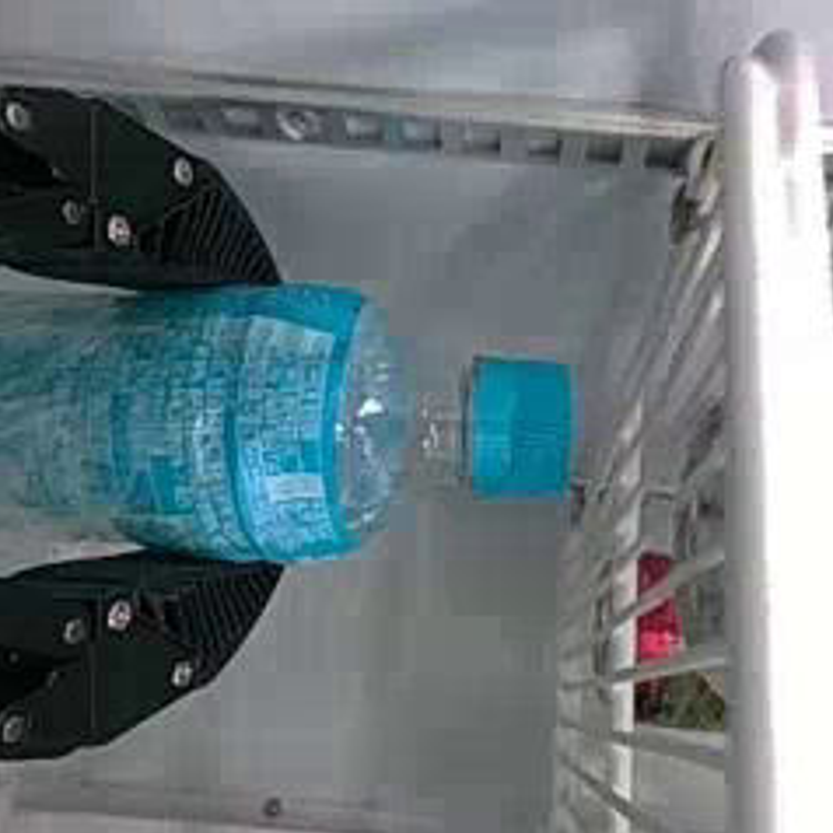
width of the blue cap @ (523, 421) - 2.2cm
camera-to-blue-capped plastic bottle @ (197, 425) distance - 14.6cm
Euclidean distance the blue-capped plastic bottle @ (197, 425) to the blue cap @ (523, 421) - 6.6cm
